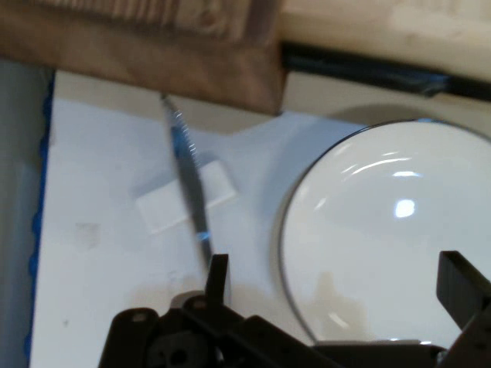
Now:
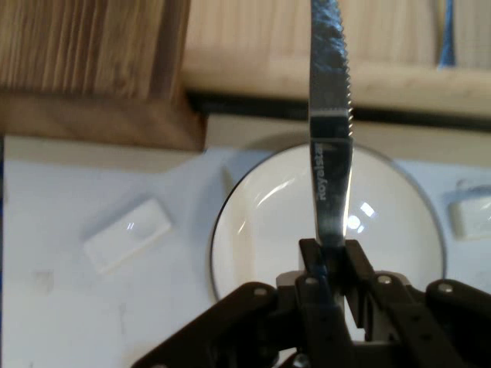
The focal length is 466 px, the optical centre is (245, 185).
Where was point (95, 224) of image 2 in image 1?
[149, 181]
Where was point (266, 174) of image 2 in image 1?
[353, 150]
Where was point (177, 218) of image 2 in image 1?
[240, 187]
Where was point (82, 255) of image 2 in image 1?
[131, 213]
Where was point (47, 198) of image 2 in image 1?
[100, 145]
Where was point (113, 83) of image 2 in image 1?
[199, 19]
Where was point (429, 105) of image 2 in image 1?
out of view
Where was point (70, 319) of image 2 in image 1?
[112, 281]
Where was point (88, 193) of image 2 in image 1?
[145, 146]
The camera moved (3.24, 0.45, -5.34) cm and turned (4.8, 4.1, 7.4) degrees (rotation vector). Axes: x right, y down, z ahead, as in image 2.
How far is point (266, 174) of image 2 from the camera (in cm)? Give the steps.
In image 1: (353, 150)
Lens distortion: small
With the camera's turn undone = (353, 150) rotated by (-4.8, -4.1, -7.4) degrees = (315, 178)
Disparity in x = 315 - 266 = 49 px
Pixels from centre = 315 - 245 = 70 px
Depth = (focal length · move right - pixels from centre · move ahead) / disparity = (466 · 3.24 - 70 · (-5.34)) / 49 = (1509.84 - (-373.8)) / 49 = 1883.64 / 49 = 38.4 cm
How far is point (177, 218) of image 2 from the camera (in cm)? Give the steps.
In image 1: (240, 187)
Lens distortion: small
With the camera's turn undone = (240, 187) rotated by (-4.8, -4.1, -7.4) degrees = (209, 229)
Disparity in x = 209 - 177 = 32 px
Pixels from centre = 209 - 245 = -36 px
Depth = (focal length · move right - pixels from centre · move ahead) / disparity = (466 · 3.24 - (-36) · (-5.34)) / 32 = (1509.84 - 192.24) / 32 = 1317.6 / 32 = 41.2 cm
